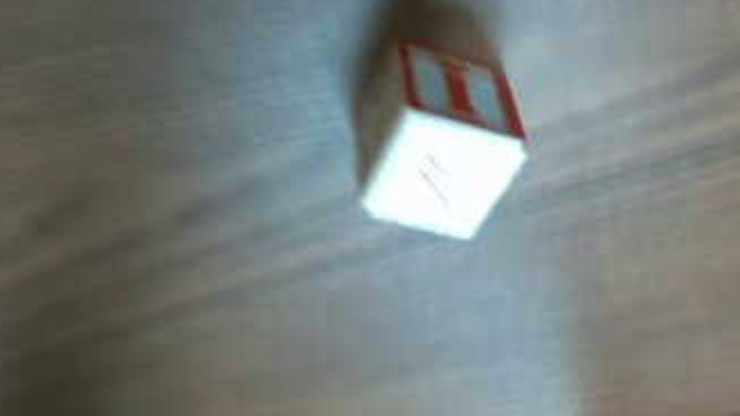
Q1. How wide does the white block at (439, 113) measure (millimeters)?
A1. 38 mm or so.

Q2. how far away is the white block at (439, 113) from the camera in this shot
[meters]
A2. Estimated at 0.155 m.

